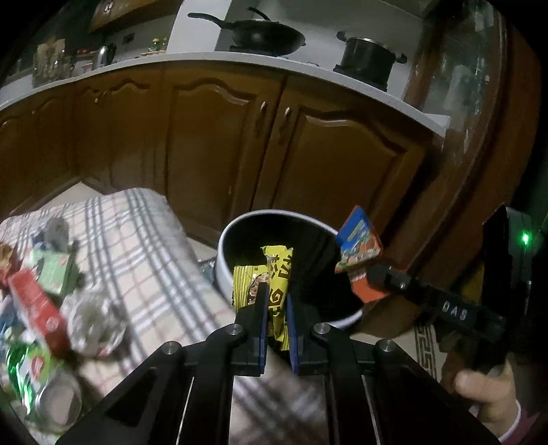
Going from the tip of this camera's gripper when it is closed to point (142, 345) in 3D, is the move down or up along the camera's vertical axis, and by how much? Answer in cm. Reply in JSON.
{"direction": "down", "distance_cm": 6.8}

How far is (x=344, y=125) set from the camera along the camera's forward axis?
1.469ft

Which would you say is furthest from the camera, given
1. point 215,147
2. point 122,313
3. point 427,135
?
point 215,147

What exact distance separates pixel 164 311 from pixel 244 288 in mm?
101

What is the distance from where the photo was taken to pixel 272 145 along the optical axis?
0.531 m

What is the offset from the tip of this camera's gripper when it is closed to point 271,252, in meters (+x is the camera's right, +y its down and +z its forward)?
(-0.003, -0.021, 0.002)

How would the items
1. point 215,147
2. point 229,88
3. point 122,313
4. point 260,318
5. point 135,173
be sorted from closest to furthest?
point 260,318
point 122,313
point 229,88
point 215,147
point 135,173

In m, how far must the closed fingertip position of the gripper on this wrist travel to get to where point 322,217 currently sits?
0.479

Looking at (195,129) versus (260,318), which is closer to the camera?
(260,318)

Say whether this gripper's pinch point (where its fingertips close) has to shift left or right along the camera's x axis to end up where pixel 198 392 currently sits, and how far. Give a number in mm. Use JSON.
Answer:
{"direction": "left", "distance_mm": 22}

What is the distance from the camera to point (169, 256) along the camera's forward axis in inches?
9.06

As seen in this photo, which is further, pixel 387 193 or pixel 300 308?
pixel 387 193

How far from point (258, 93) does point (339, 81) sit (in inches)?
8.16

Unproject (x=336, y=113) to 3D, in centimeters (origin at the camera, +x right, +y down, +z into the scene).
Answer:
(14.1, -27.3, 44.1)

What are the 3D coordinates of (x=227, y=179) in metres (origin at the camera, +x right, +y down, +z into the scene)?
(-0.150, -0.154, 0.637)

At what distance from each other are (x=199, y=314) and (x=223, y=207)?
54.8 centimetres

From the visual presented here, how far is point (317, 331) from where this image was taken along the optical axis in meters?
0.077

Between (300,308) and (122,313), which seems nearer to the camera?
(300,308)

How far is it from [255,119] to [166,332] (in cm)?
52.2

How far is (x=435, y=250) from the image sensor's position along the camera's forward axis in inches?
21.40

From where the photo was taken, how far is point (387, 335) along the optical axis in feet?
2.672

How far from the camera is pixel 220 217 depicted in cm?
72.6

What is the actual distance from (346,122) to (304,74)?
0.156 metres

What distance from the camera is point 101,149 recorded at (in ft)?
2.597

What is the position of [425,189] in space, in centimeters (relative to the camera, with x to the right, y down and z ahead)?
(45.2, -12.0, 53.1)

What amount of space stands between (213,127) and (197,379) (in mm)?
635

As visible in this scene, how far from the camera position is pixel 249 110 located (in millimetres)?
503
